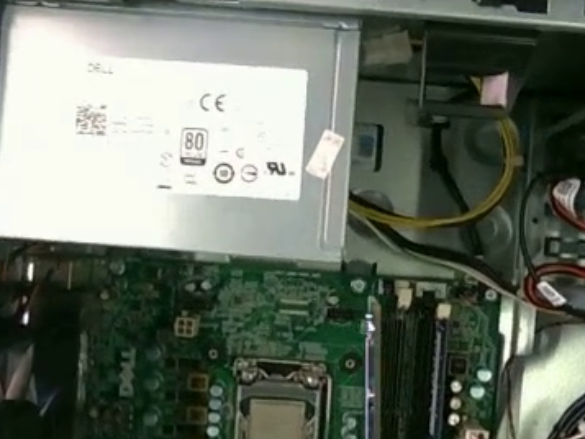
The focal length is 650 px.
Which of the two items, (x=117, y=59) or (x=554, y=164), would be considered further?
(x=554, y=164)

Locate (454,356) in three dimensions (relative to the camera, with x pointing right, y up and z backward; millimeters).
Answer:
(88, -74, -342)

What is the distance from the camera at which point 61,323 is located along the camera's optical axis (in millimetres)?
307

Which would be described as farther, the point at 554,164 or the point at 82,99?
the point at 554,164

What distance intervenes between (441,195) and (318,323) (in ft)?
0.324

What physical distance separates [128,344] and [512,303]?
0.213 metres

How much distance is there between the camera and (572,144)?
0.315m

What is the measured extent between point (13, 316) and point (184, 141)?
13.8 cm

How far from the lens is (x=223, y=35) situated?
8.52 inches

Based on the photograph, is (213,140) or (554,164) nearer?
(213,140)

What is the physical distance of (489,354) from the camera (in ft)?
1.134

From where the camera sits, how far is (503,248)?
359mm

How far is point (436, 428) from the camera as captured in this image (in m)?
0.331

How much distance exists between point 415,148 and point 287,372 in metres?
0.143

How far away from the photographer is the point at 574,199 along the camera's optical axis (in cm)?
28.9

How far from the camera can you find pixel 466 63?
21.4 cm

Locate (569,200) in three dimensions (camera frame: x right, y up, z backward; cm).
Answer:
(12.7, 0.9, -29.0)

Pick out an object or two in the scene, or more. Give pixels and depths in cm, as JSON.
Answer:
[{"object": "processor socket", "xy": [276, 428], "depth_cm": 34.5}]
